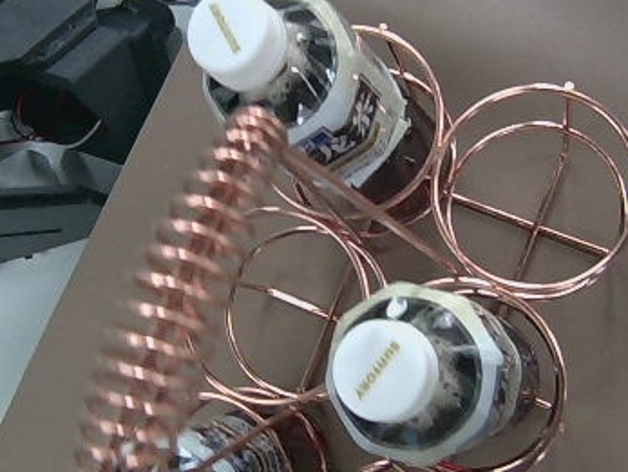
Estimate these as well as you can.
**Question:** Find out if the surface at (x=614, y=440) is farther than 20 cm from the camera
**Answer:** Yes.

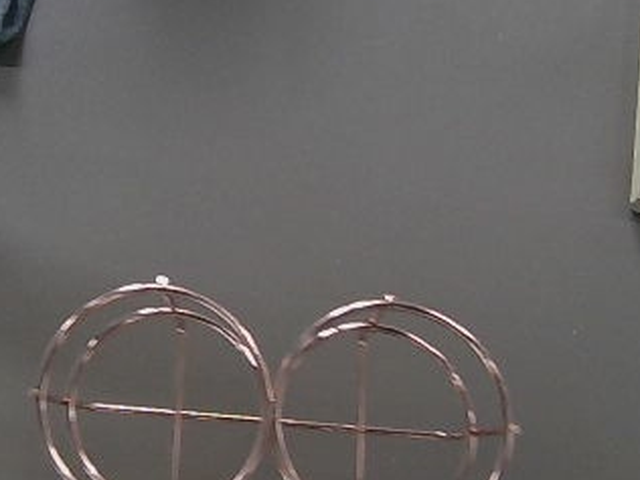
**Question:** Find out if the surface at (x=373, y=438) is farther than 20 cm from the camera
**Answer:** Yes.

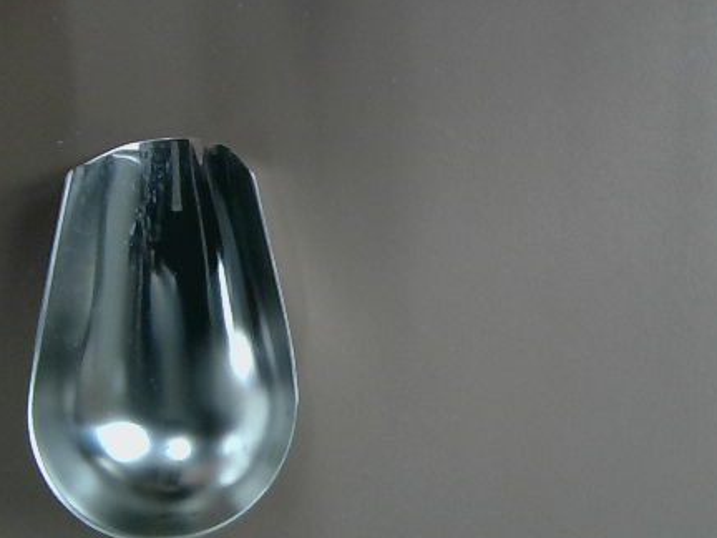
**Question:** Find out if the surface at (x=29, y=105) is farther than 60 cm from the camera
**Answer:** No.

